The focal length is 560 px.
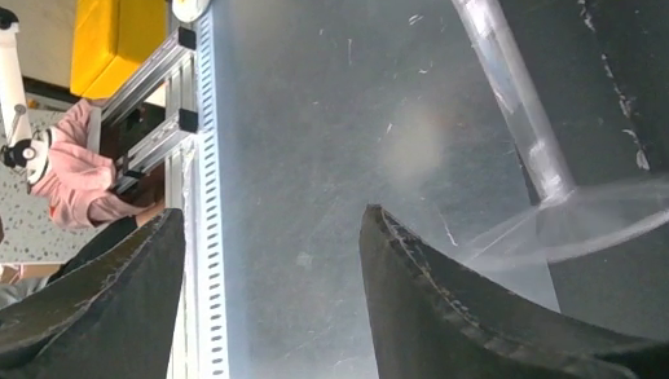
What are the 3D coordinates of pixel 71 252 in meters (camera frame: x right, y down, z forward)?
(-1.103, 0.267, 2.261)

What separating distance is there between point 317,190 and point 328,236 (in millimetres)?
44

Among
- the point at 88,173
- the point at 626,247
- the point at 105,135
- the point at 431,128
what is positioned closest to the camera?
the point at 626,247

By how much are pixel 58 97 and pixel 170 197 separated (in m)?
2.151

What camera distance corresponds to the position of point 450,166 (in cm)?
40.6

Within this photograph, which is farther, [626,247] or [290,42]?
[290,42]

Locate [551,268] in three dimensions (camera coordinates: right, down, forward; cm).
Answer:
(12.6, 4.5, 34.5)

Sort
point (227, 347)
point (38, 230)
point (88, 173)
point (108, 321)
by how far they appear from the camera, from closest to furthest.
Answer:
point (108, 321) → point (227, 347) → point (88, 173) → point (38, 230)

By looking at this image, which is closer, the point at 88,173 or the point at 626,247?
the point at 626,247

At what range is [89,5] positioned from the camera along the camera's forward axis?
248.3 centimetres

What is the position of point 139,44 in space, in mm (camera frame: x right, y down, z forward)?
(-843, -623, 2294)

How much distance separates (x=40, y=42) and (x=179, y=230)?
2.766 meters

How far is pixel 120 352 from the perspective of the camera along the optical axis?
0.283 feet

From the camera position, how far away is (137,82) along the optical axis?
79.5cm

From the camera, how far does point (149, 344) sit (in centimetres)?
10.6

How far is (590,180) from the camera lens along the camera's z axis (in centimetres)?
33.6

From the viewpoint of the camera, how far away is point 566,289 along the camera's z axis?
13.27 inches

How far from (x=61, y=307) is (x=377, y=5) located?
0.450 m

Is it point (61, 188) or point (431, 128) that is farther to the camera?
point (61, 188)

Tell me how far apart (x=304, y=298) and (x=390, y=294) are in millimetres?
388

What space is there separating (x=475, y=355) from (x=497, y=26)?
363 mm

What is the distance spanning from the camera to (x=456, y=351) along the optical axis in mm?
75

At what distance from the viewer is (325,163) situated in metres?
0.500
